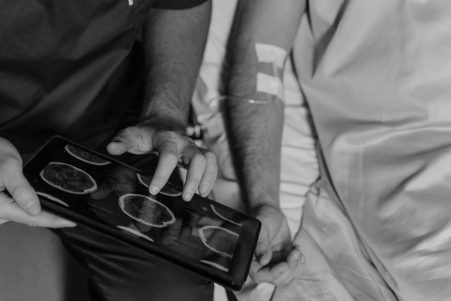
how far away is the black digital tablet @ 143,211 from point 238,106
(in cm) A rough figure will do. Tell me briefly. Straight-line distance, point 238,106 to the black digital tablet @ 143,211: 23 cm.
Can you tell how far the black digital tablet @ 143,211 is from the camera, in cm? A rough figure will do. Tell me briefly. The distance between the lens and the black digital tablet @ 143,211 is 60 cm.
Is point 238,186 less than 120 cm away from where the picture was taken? Yep
